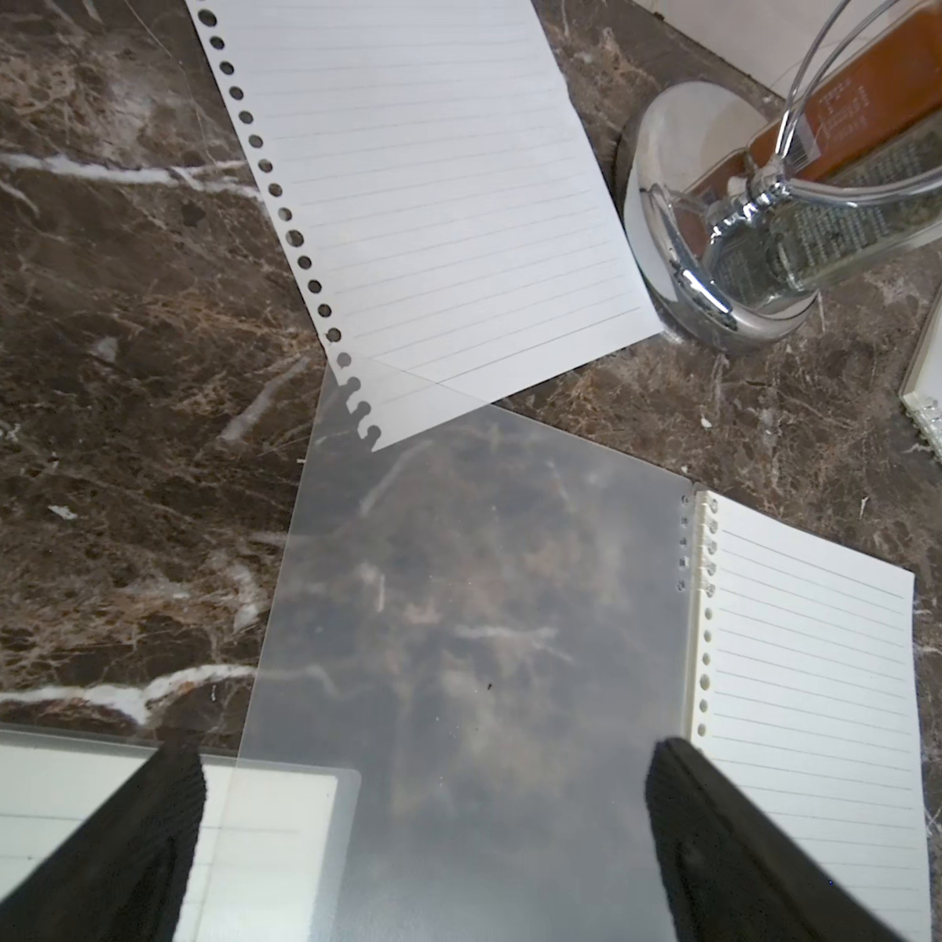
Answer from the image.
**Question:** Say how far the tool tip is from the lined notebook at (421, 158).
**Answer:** ~22 cm

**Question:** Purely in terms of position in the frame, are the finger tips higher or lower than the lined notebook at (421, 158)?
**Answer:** lower

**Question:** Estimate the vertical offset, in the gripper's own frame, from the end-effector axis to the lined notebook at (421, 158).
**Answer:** 10 cm up

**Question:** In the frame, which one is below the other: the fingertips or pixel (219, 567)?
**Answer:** the fingertips

